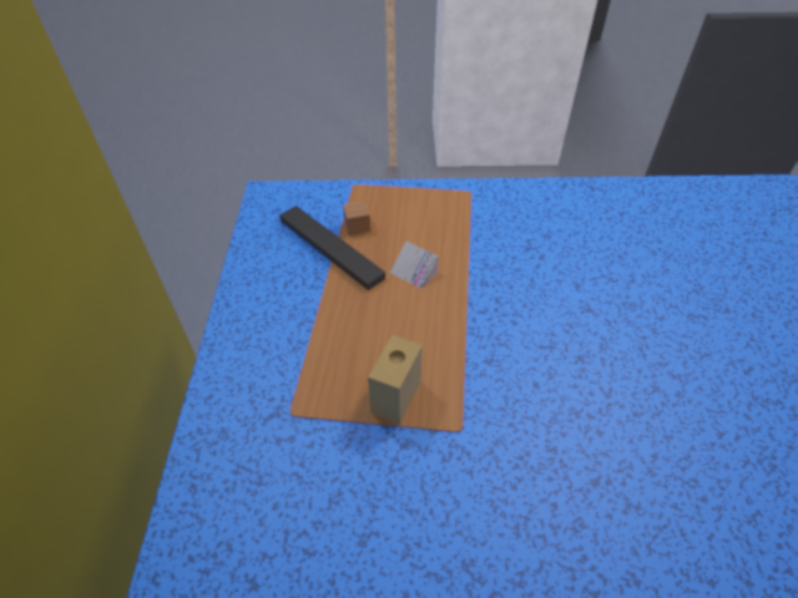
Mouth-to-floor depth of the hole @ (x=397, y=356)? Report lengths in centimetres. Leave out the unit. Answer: 0.8
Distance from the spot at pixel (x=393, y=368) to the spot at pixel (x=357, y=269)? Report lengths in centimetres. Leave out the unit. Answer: 22.4
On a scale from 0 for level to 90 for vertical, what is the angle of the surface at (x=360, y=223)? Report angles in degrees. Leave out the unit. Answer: 89
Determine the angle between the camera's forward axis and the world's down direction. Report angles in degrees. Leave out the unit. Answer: 42
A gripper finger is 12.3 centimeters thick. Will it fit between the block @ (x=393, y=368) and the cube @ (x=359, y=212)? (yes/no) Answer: Yes.
